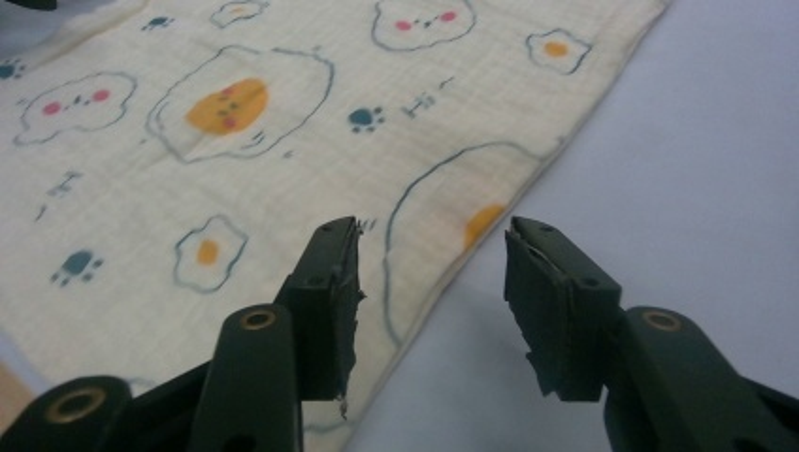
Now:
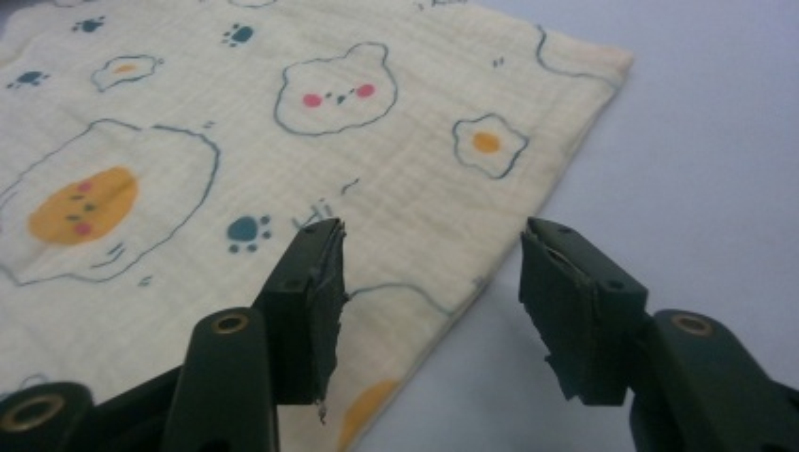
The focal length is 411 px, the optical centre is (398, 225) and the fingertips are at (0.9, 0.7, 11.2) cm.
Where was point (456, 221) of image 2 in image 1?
[537, 102]
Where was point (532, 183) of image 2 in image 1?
[598, 74]
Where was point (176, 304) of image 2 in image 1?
[317, 167]
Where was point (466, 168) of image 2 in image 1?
[540, 67]
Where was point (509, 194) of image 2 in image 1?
[579, 82]
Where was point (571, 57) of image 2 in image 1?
out of view
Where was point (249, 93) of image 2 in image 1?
[348, 23]
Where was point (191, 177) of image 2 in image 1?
[311, 84]
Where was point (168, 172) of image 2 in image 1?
[291, 81]
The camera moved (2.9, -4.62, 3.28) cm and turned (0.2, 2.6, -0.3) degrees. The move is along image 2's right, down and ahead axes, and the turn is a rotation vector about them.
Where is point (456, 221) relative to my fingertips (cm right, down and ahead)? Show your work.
Same point in image 1: (537, 102)
Lens distortion: small
Corrected for the turn = (537, 102) rotated by (-0.2, -2.6, 0.3) degrees = (517, 106)
Disparity in y = 106 - 221 = -115 px
Pixels from centre = 106 - 225 = -119 px
Depth = (focal length * move down - pixels from centre * move ahead) / disparity = (411 * (-4.62) - (-119) * 3.28) / (-115) = (-1898.82 - (-390.32)) / (-115) = -1508.5 / (-115) = 13.1 cm
Right of the camera = (x - centre x) * depth / focal length = (456 - 398) * 13.1 / 411 = 1.8 cm
Down from the camera = (y - centre y) * depth / focal length = (221 - 225) * 13.1 / 411 = -0.1 cm
Offset = (right, down, depth) - fingertips = (1.8, -0.1, 13.1) - (0.9, 0.7, 11.2) = (0.9, -0.8, 1.9) cm
Is that point where the fingertips would close? no
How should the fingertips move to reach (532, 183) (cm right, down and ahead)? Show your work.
Same point in image 1: (598, 74)
Lens distortion: small
Corrected for the turn = (598, 74) rotated by (-0.2, -2.6, 0.3) degrees = (576, 80)
Disparity in y = 80 - 183 = -103 px
Pixels from centre = 80 - 225 = -145 px
Depth = (focal length * move down - pixels from centre * move ahead) / disparity = (411 * (-4.62) - (-145) * 3.28) / (-103) = (-1898.82 - (-475.6)) / (-103) = -1423.22 / (-103) = 13.8 cm
Right of the camera = (x - centre x) * depth / focal length = (532 - 398) * 13.8 / 411 = 4.5 cm
Down from the camera = (y - centre y) * depth / focal length = (183 - 225) * 13.8 / 411 = -1.4 cm
Offset = (right, down, depth) - fingertips = (4.5, -1.4, 13.8) - (0.9, 0.7, 11.2) = (3.6, -2.1, 2.6) cm
Is that point where the fingertips would close? no
